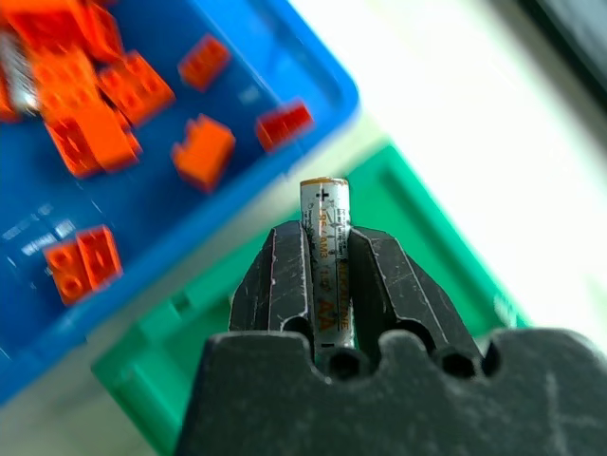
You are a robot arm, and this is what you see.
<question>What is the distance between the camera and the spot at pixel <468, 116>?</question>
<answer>27.4 centimetres</answer>
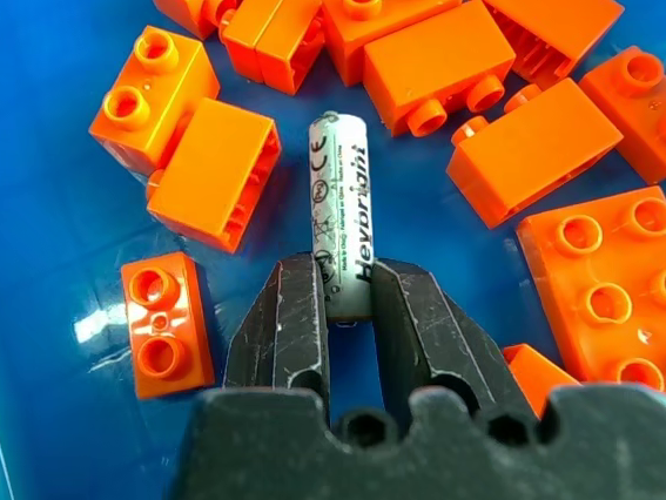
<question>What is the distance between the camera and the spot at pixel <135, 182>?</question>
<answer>11.6 centimetres</answer>
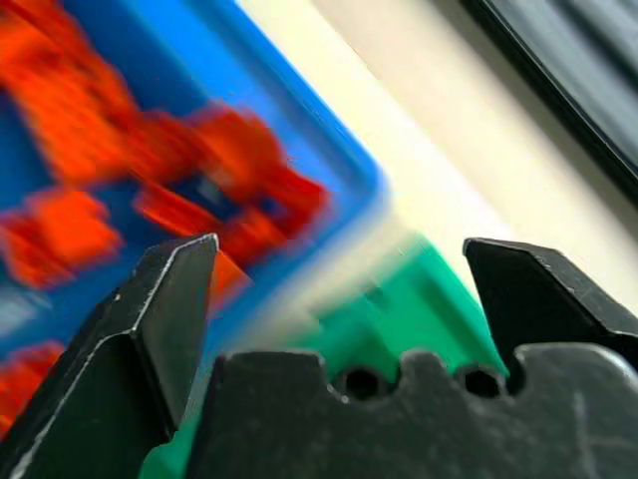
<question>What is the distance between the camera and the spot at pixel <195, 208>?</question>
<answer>18.8 centimetres</answer>
